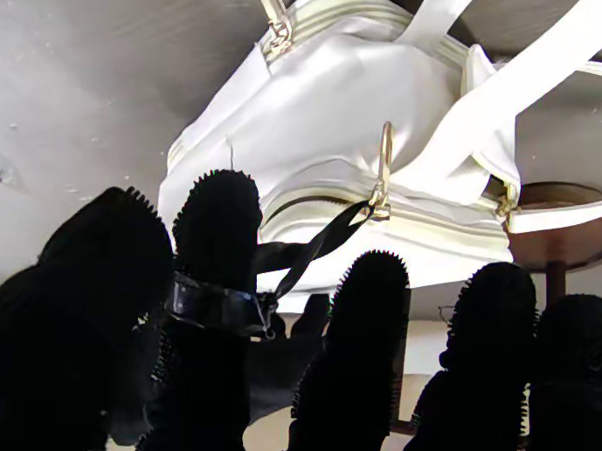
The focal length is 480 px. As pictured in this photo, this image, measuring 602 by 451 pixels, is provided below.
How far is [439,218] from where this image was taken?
230 mm

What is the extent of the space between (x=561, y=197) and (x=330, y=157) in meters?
0.19

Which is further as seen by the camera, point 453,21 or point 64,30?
point 64,30

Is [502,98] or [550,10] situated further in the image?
[550,10]

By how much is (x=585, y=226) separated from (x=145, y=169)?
36.0 cm

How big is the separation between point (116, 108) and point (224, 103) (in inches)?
4.60

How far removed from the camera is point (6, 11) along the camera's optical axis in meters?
0.29

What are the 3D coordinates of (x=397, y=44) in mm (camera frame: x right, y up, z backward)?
(45, 83, -227)

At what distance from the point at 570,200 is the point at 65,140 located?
1.318 feet

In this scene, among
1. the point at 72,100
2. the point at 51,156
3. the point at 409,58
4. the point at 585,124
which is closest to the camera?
the point at 409,58

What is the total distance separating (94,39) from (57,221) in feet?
1.17

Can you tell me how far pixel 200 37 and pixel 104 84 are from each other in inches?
3.79

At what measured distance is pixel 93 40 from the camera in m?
0.30

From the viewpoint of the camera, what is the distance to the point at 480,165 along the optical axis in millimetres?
213

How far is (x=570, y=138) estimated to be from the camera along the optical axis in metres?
0.30

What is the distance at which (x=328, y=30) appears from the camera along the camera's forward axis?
0.23 metres

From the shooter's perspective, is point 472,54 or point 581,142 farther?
point 581,142

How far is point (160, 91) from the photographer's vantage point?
329mm

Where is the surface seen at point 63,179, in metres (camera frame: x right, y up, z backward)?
(-0.241, 0.046, -0.484)

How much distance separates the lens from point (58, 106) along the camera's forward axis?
0.37 meters

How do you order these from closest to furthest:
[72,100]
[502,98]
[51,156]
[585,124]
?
[502,98]
[585,124]
[72,100]
[51,156]

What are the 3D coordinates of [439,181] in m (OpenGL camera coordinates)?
(0.062, 0.019, -0.219)

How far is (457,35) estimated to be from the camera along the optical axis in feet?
0.81
